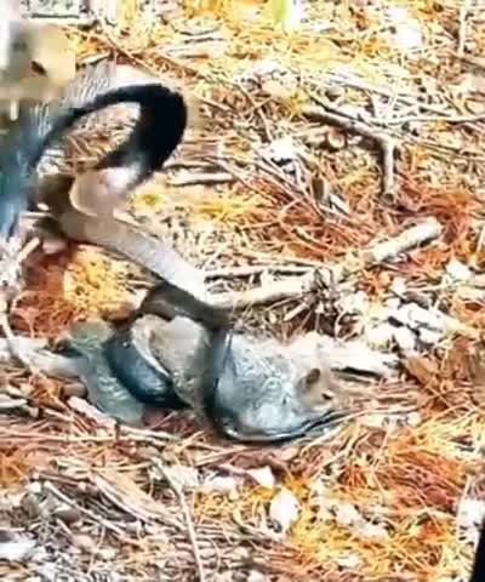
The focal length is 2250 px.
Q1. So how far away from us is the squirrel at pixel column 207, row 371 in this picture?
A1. 1.92 m

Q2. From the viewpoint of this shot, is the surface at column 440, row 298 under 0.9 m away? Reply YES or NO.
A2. NO

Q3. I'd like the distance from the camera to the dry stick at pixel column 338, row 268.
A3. 1.93 m

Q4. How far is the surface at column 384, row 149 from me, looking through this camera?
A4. 1.93 m

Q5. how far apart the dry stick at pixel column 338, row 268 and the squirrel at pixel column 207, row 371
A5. 0.14 m

